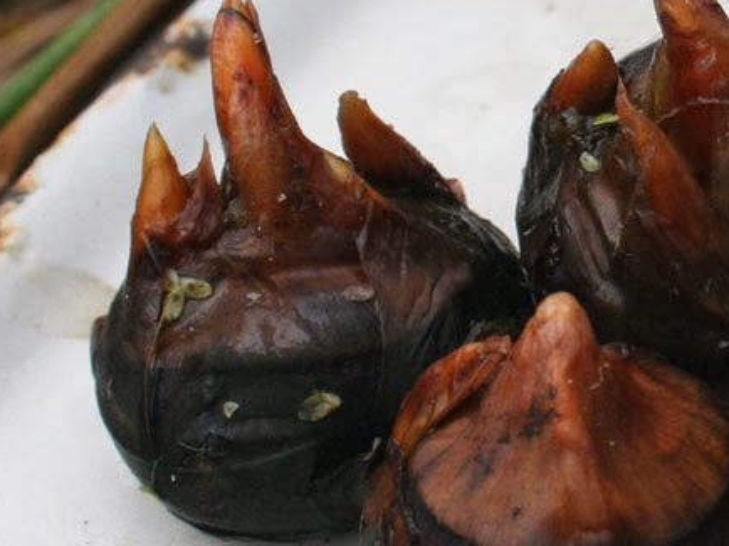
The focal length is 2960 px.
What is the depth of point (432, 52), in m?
0.263
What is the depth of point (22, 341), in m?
0.238
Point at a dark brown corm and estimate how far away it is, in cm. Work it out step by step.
Position in the image: (284, 303)
Edges: (209, 530), (355, 96)
Size in pixels = √((355 - 209)² + (530 - 96)²) = 458 px
Actual size ≈ 3.2 cm
Distance = focal length × actual size / size in pixels = 2960 × 3.2 / 458 = 20.7 cm
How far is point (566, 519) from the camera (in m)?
0.192
